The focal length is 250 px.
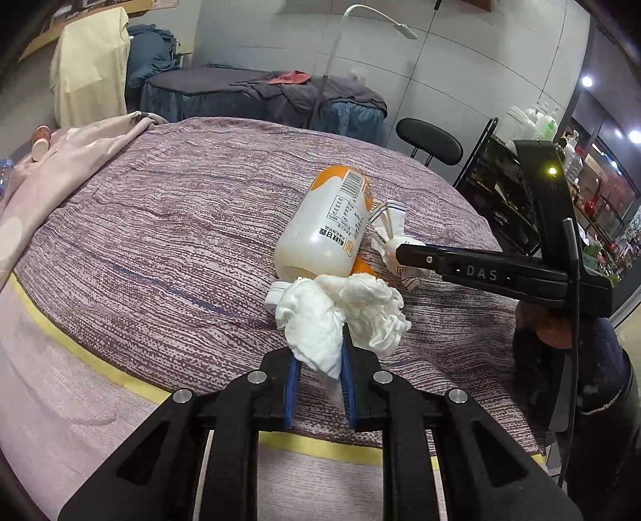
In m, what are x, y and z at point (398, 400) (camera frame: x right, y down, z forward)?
(0.023, 0.040, 0.064)

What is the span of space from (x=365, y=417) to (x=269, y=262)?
0.162 meters

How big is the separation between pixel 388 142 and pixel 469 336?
48.60 inches

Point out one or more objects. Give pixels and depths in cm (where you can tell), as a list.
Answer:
- purple striped cloth (160, 225): 20.5 cm
- black chair (429, 140): 85.3 cm
- crumpled white tissue (344, 304): 12.9 cm
- pink blanket (59, 161)
- yellow band (100, 360)
- black shelf rack (505, 187): 54.9 cm

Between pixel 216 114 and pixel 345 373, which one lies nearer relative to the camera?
pixel 345 373

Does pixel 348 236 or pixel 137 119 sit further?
pixel 137 119

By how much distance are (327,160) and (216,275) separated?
0.762 feet

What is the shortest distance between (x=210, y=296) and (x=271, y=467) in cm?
12.2

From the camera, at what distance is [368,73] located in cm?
98.3

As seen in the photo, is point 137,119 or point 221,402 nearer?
point 221,402

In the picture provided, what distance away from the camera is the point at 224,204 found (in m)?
0.237

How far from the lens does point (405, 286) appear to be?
0.213 metres

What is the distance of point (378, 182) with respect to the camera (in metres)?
0.304

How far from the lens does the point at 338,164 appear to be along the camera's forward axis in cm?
31.5

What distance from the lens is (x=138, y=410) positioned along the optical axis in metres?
0.097

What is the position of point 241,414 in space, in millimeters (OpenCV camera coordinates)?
(-23, 42, 59)

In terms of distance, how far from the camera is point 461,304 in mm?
224

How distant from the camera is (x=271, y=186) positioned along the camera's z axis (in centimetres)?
26.1
